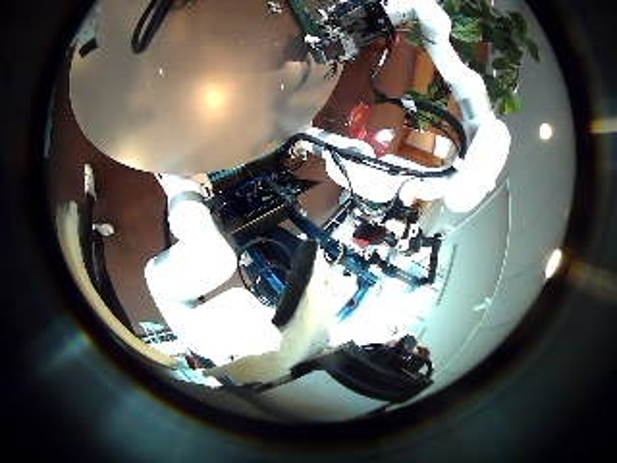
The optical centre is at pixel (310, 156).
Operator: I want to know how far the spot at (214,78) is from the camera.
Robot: Depth: 25.4cm.
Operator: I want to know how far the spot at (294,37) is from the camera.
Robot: Depth: 33.9cm.
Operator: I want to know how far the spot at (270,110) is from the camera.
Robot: Depth: 39.3cm.
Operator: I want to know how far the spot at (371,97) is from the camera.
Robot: Depth: 243.1cm.
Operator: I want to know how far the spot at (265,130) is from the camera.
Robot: Depth: 40.4cm.
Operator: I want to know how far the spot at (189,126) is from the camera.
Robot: Depth: 25.4cm.
